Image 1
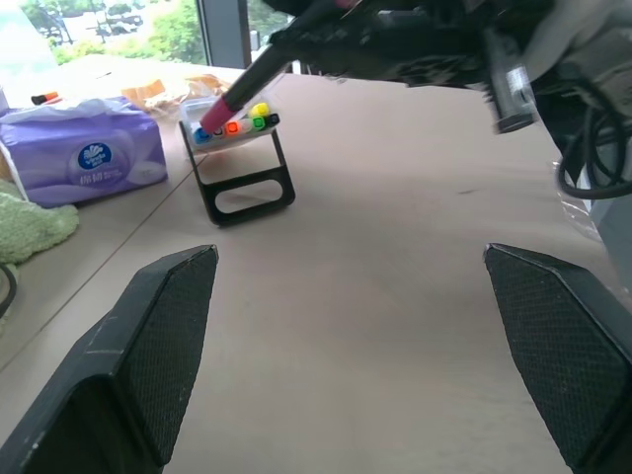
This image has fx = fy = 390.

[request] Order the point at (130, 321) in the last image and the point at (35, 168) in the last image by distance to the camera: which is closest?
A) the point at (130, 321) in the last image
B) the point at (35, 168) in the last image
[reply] A
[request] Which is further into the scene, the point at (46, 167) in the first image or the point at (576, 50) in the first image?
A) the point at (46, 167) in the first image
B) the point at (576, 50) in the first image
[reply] A
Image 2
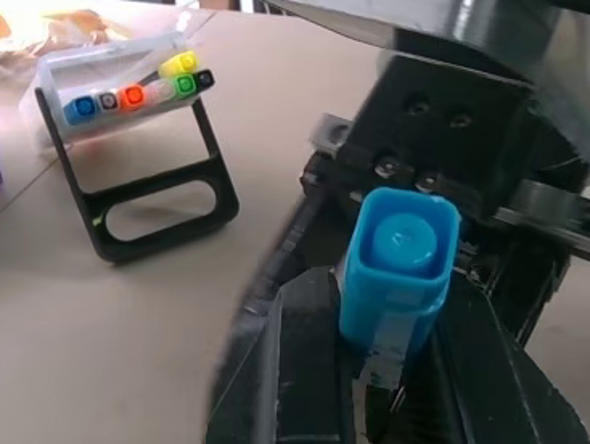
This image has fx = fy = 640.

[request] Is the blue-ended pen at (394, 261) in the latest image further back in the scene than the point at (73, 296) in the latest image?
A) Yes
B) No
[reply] B
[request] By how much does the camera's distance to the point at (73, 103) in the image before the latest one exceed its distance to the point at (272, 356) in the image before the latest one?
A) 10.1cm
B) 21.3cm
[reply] A
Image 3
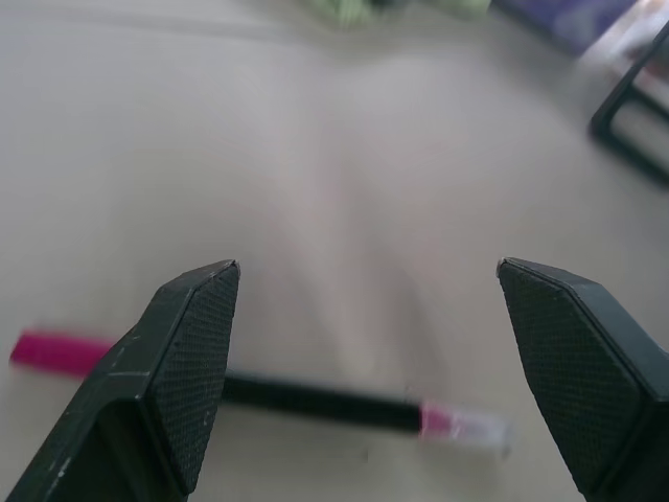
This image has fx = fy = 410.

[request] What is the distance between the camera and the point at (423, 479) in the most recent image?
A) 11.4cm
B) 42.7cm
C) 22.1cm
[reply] A
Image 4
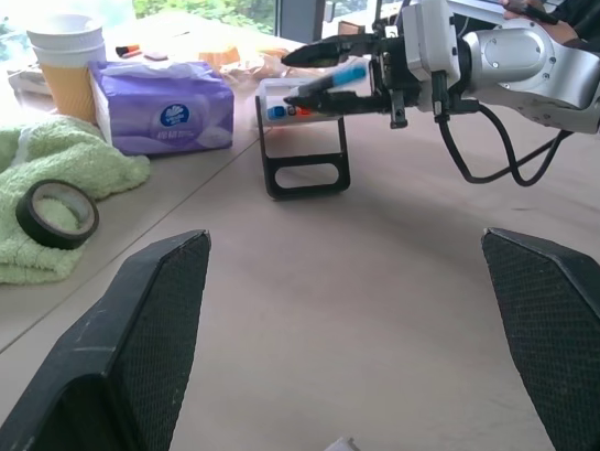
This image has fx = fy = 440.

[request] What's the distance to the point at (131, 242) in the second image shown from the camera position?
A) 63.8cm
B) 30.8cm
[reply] B
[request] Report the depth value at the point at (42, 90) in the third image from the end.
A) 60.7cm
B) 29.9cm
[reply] B
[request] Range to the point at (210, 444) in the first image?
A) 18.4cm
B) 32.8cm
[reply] A
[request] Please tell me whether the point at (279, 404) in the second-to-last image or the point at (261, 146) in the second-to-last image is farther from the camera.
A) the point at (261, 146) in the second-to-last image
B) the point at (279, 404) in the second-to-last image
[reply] A
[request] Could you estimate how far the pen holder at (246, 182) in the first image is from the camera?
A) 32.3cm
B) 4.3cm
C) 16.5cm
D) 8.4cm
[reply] A
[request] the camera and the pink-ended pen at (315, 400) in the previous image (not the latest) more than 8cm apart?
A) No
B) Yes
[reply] B
